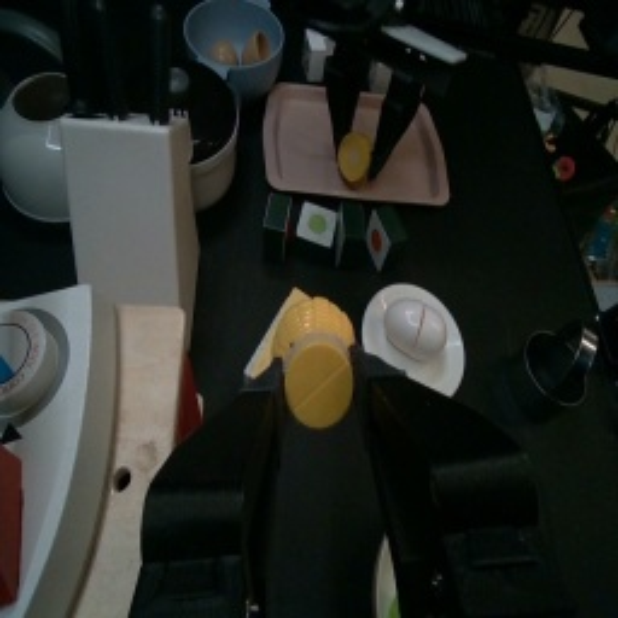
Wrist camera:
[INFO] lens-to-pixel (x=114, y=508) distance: 18.0 cm
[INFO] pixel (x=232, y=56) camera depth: 47.8 cm
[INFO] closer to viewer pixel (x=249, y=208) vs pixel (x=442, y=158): pixel (x=249, y=208)
